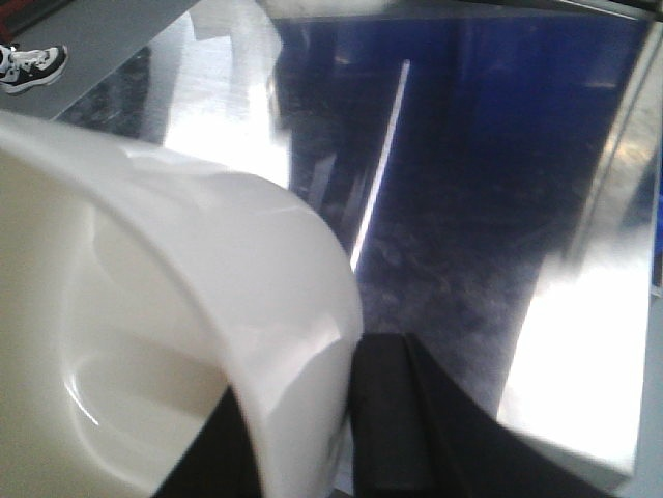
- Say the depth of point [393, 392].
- About 9.4 centimetres from the camera.
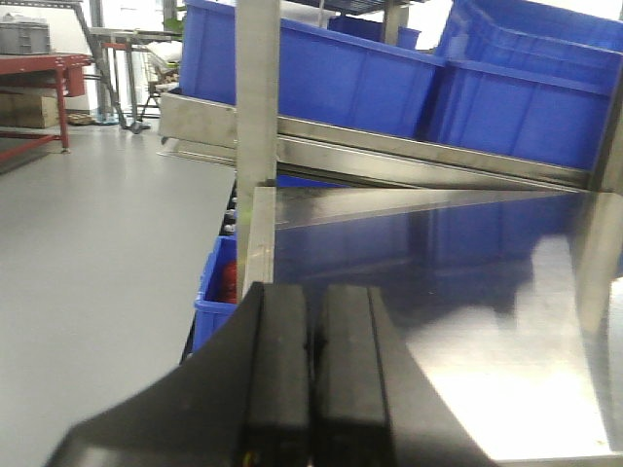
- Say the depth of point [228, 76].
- About 79.6 centimetres from the camera.
